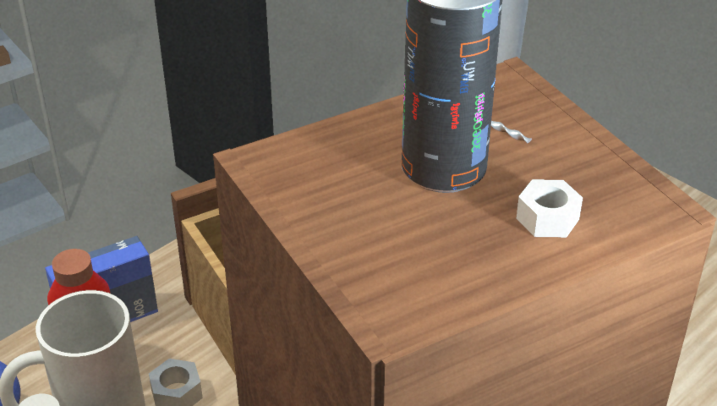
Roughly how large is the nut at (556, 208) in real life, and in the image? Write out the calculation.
Actual size ~ 3.6 cm
Edge pixels: (517, 208), (580, 208)
Size in the image = 580 - 517 = 63 px
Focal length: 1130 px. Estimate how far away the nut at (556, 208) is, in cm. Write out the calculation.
Depth = focal length * actual size / size in the image = 1130 * 3.6 / 63 = 64.6 cm
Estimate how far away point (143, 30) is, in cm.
318.5
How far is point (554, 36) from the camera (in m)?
3.158
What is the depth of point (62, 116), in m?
2.863
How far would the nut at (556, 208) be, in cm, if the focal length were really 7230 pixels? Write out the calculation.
Depth = focal length * actual size / size in the image = 7230 * 3.6 / 63 = 413.1 cm
